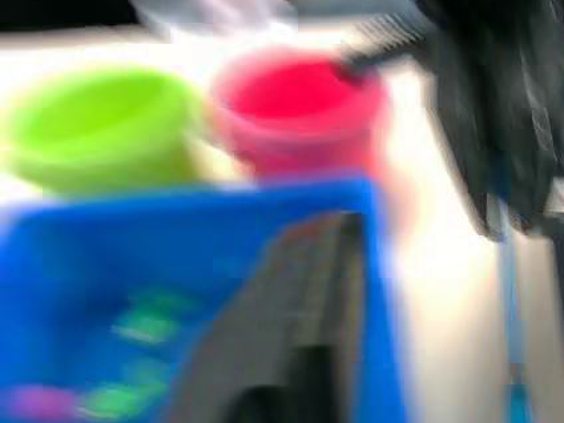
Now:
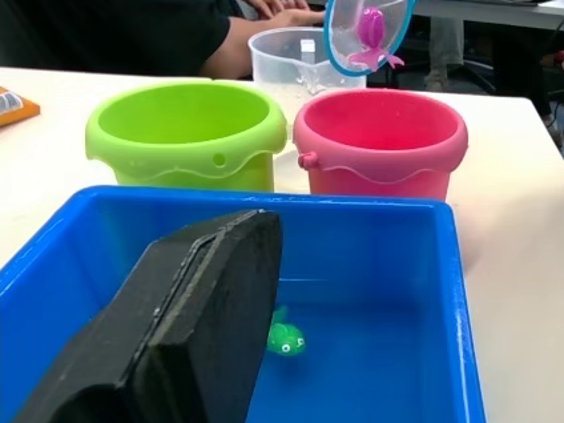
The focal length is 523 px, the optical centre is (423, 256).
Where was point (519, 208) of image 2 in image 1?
hidden
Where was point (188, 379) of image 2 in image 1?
on the gripper
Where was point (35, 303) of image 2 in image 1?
out of view
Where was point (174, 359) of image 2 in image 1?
on the gripper
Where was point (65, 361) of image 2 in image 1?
on the gripper
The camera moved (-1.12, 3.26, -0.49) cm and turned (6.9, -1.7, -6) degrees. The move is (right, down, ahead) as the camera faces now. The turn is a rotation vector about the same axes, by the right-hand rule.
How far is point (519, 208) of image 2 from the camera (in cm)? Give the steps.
In image 1: hidden, so can't triangulate
Estimated depth: about 44.3 cm
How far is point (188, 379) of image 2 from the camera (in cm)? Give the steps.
In image 1: it moves with the camera, so can't triangulate
Estimated depth: about 5.9 cm
